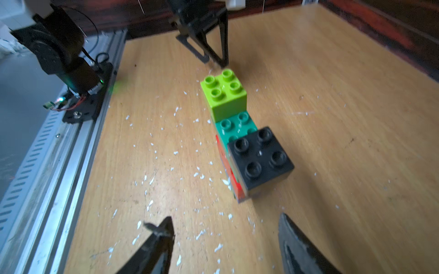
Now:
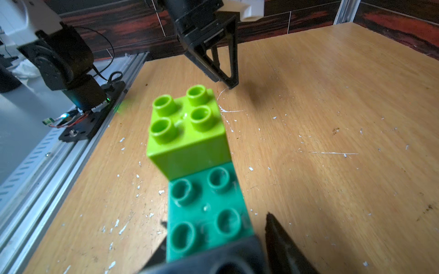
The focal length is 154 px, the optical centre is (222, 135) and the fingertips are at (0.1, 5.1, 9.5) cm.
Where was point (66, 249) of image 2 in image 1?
[109, 200]
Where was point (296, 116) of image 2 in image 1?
[273, 88]
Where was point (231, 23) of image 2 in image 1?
[224, 15]
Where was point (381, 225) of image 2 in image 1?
[325, 152]
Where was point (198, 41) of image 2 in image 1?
[199, 29]
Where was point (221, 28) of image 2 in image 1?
[216, 19]
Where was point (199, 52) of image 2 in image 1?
[199, 38]
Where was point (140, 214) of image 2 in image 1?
[163, 169]
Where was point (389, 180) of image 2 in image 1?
[332, 126]
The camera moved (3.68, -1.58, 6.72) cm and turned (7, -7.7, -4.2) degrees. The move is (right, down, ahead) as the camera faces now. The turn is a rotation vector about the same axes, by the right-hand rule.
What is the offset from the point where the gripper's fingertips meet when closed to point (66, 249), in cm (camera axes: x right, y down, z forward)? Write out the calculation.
Same point in image 1: (109, 200)
Lens distortion: small
With the camera's turn undone = (109, 200) rotated by (-7, 7.7, 4.2) degrees = (128, 209)
Disparity in x = 128 - 66 = 62 px
Pixels from centre = 128 - 222 = -94 px
Depth = (focal length * move right - pixels from centre * move ahead) / disparity = (154 * 3.68 - (-94) * 6.72) / 62 = (566.72 - (-631.68)) / 62 = 1198.4 / 62 = 19.3 cm
Right of the camera ≈ -19.6 cm
Down from the camera ≈ 13.3 cm
Offset = (right, down, depth) - fingertips = (-19.6, 13.3, 19.3) - (0.1, 5.1, 9.5) = (-19.7, 8.2, 9.8) cm
Between the fingers? no
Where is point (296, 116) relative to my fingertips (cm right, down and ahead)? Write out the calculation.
Same point in image 1: (273, 88)
Lens distortion: small
With the camera's turn undone = (273, 88) rotated by (-7, 7.7, 4.2) degrees = (298, 111)
Disparity in y = 111 - 116 = -5 px, too small to triangulate
Estimated depth ≈ 27.1 cm
Right of the camera = (x - centre x) * depth / focal length = (296 - 222) * 27.1 / 154 = 13.0 cm
Down from the camera = (y - centre y) * depth / focal length = (116 - 135) * 27.1 / 154 = -3.3 cm
Offset = (right, down, depth) - fingertips = (13.0, -3.3, 27.1) - (0.1, 5.1, 9.5) = (12.9, -8.4, 17.6) cm
Between the fingers? no
